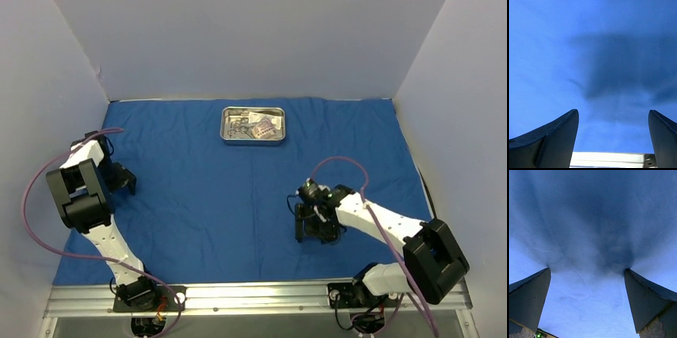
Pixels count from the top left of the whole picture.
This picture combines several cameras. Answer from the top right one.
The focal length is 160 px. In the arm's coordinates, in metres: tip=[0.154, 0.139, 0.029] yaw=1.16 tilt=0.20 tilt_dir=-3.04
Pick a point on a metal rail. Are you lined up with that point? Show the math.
Metal rail: at (610, 164)
Going straight down, the gripper lands at: (612, 95)
Offset right in the picture ≈ -0.002 m
Offset up in the picture ≈ -0.150 m
Picture right, in the arm's axes = (cos(yaw), sin(yaw)) = (cos(1.16), sin(1.16)) = (0.399, 0.917)
Picture up, in the arm's axes = (-sin(yaw), cos(yaw)) = (-0.917, 0.399)
Move = offset right · picture right + offset up · picture up = -0.002 · (0.399, 0.917) + (-0.150) · (-0.917, 0.399) = (0.137, -0.062) m
New position = tip + move = (0.154, 0.139) + (0.137, -0.062) = (0.291, 0.077) m
Length of the move = √(0.137² + (-0.062)²) = 0.150 m
Lined up (within 0.02 m)? 0.150 ≥ 0.02, so no
